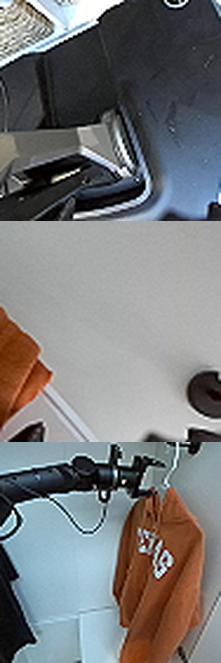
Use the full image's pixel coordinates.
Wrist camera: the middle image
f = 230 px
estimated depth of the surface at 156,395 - 26.1 centimeters.
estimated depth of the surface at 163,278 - 26.8 centimeters.
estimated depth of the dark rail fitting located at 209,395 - 25.9 centimeters.
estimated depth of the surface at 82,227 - 26.3 centimeters.
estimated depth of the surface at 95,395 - 25.1 centimeters.
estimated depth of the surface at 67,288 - 25.5 centimeters.
